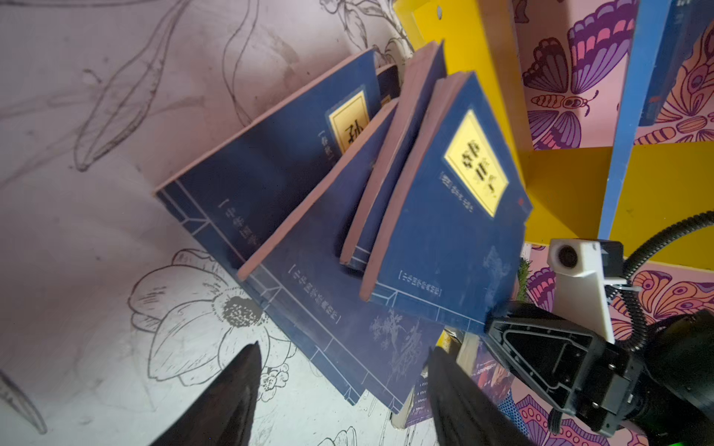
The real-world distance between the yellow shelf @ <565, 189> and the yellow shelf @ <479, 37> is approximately 15.0 in.
